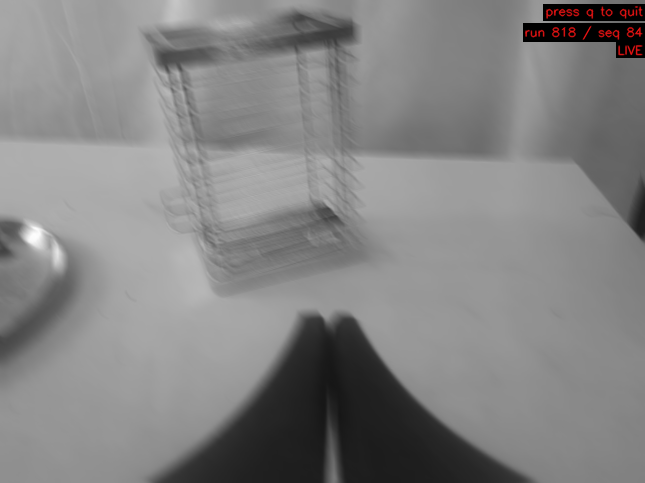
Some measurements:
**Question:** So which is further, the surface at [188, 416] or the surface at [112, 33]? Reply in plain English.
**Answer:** Of the pair the surface at [188, 416] and the surface at [112, 33], the one farther out is the surface at [112, 33].

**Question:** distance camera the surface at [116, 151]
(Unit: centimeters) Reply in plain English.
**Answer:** From the viewpoint of this photo, the surface at [116, 151] is 74.1 cm away.

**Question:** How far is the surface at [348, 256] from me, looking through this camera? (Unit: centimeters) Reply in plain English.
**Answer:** Along the camera's viewing axis, the surface at [348, 256] is 45.4 cm out.

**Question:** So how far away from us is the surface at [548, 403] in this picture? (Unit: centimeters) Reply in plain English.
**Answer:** As far as I can tell, the surface at [548, 403] is 30.4 cm from the camera.

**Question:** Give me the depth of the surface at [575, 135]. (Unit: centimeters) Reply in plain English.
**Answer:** The estimated depth of the surface at [575, 135] from the camera is 73.1 cm.

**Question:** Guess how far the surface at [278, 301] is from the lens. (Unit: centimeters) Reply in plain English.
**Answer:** The distance from the camera to the surface at [278, 301] is 40.5 cm.

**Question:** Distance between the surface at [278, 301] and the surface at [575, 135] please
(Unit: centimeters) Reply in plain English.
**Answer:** The surface at [575, 135] lies at a distance from the surface at [278, 301] of about 55.4 cm.

